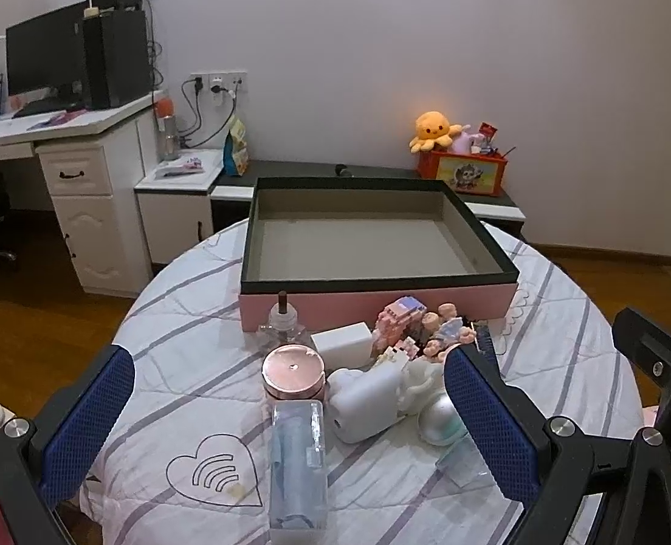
Input: whats closer to the camera the round bench @ 185,301 or the pale dome @ 441,420
Output: The nearer one is the pale dome.
Input: Report the depth value at the desk @ 52,138.
Output: About 0.916 metres.
Input: How far off is the box @ 377,237 from whoever took this picture?
Output: Maybe 0.496 metres.
Input: From this vantage point, how far off is the point at 176,477?
Output: Its depth is about 0.220 metres.
Input: Report the depth value at the white block @ 342,343.
Output: Roughly 0.303 metres from the viewpoint.
Input: Which is closer to where the photo was taken from, the pink round lid @ 295,372 or the little bottle @ 278,322?
Output: The pink round lid is in front.
Input: Estimate how far the point at 291,314 lies from the pink round lid @ 295,372 in the physical scene.
Output: About 0.059 metres apart.
Input: Distance between the round bench @ 185,301 and the point at 439,471 please
Output: Close to 0.291 metres.
